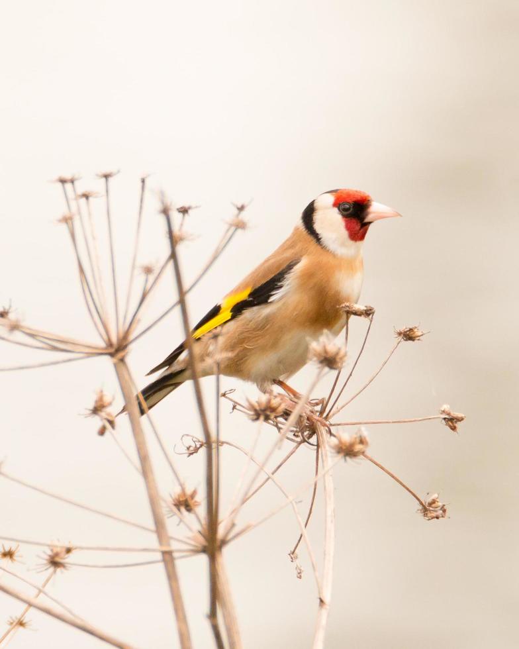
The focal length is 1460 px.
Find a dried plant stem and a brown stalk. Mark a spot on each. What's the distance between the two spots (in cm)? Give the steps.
Dried plant stem: pixel (275, 446), depth: about 50.8 cm
Brown stalk: pixel (112, 253), depth: about 55.6 cm
Difference in the image plane: about 9.2 cm
Depth difference = 55.6 - 50.8 = 4.8 cm
Straight-line distance = sqrt(difference in the image plane^2 + depth difference^2) = sqrt(9.2^2 + 4.8^2) = 10.4 cm
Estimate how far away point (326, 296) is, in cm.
82.9
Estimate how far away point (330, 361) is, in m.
0.511
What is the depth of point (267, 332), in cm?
83.0
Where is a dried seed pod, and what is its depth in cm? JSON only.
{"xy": [327, 352], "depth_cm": 51.1}
